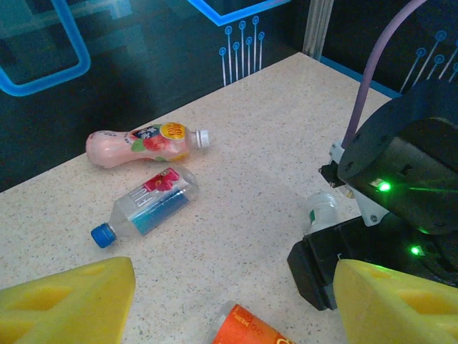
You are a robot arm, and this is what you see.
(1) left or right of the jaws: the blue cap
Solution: left
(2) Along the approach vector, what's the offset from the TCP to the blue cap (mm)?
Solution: 226
